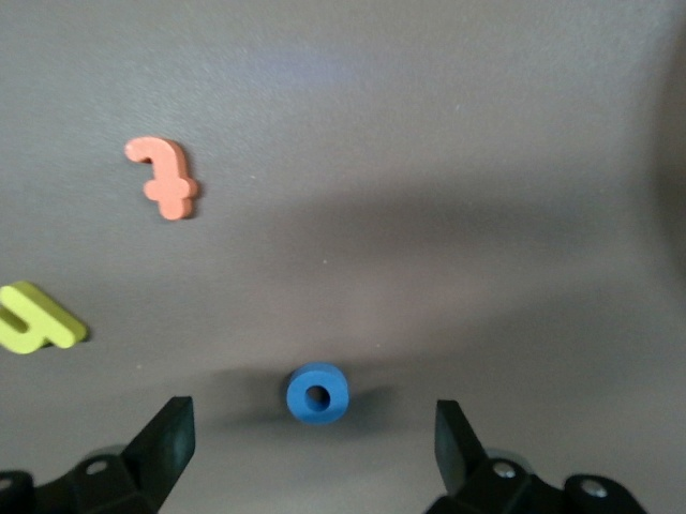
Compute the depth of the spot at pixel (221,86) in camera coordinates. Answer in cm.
15.0 cm.
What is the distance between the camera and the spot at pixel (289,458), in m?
0.182 m.
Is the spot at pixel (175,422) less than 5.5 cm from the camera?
No.
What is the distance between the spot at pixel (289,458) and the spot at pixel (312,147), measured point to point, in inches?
5.2 in.
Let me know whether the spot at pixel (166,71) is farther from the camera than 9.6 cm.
Yes.
